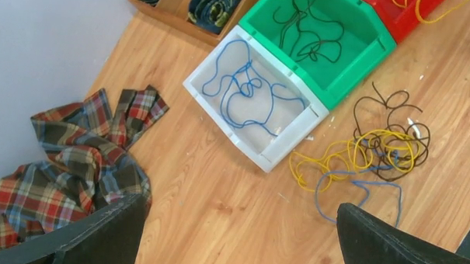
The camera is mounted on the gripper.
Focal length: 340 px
The estimated width of the white bin is 12 cm.
The white bin appears at a camera distance of 55 cm.
By my estimate, the plaid cloth at (60,188) is 60 cm from the camera.
At its longest, the white bin measures roughly 18 cm.
